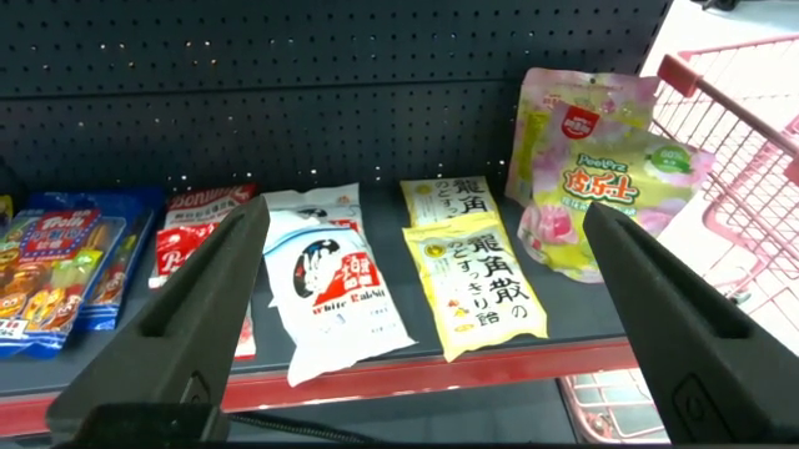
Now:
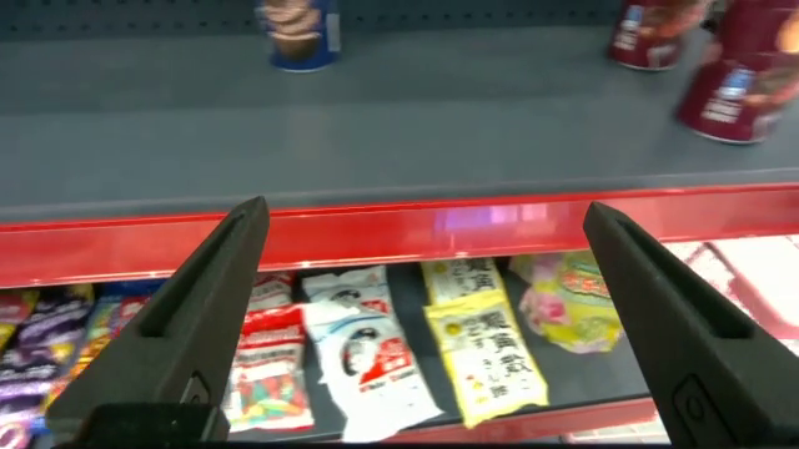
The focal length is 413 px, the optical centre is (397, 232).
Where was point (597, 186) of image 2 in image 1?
out of view
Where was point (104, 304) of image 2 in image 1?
[21, 218]
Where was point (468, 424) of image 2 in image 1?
[448, 356]
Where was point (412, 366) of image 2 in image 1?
[380, 285]
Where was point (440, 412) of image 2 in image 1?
[413, 342]
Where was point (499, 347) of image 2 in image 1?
[490, 271]
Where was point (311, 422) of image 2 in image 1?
[253, 350]
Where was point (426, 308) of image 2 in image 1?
[405, 230]
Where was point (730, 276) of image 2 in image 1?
[787, 162]
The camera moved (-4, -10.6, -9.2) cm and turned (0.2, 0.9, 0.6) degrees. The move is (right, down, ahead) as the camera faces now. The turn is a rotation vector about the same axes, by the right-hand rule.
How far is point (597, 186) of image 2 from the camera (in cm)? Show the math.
Same point in image 1: out of view, so can't triangulate
Depth ≈ 24.3 cm
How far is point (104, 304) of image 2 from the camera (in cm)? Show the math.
Same point in image 1: (21, 218)
Lens distortion: small
Without the rotation = (21, 218) rotated by (-0.2, -0.9, -0.6) degrees = (9, 223)
Shift in x = 9 − 104 = -95 px
Pixels from centre = 9 − 397 = -388 px
Depth = (focal length × move right − pixels from centre × move ahead) ÷ shift = (413 × (-4) − (-388) × (-9.2)) ÷ (-95) = (-1652 − 3569.6) ÷ (-95) = -5221.6 ÷ (-95) = 55.0 cm
